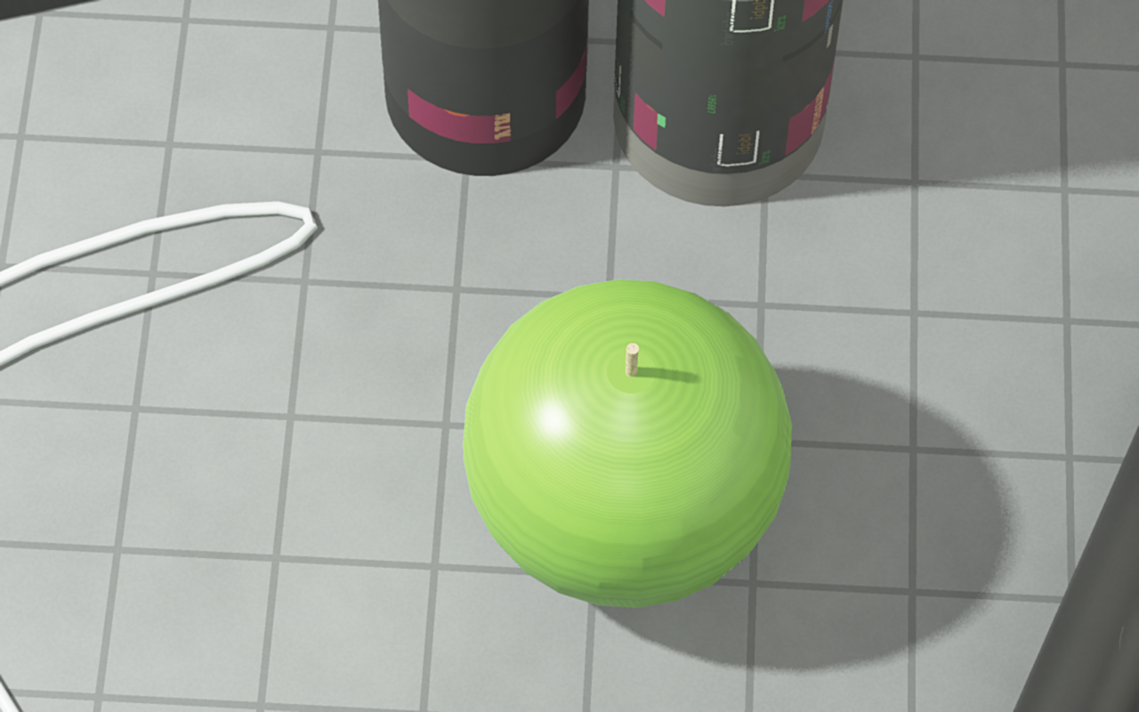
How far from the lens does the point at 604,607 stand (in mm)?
759

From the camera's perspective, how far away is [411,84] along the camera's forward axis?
78.9 centimetres

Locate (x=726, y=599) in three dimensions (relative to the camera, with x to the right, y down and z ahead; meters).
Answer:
(0.035, 0.054, 0.761)

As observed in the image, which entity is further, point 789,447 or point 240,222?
point 240,222

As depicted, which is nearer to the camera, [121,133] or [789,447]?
[789,447]

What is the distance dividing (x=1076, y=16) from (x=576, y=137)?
5.03 inches

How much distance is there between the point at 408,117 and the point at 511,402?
0.362ft

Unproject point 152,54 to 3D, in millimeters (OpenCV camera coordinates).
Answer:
(-101, -73, 827)

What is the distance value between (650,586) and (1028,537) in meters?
0.098

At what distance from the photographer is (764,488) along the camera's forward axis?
2.372ft

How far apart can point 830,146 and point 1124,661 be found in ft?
0.512

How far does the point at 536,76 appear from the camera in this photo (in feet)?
2.558

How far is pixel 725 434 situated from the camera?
0.713 metres

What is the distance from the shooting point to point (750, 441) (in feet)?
2.354

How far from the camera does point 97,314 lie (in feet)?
2.591

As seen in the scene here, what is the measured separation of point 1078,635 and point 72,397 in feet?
0.770

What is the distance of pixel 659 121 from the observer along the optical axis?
0.785 m

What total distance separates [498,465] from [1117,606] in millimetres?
137

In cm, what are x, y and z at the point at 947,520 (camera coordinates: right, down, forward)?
(8.5, 3.7, 77.0)

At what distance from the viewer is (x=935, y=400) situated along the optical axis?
78.5 cm
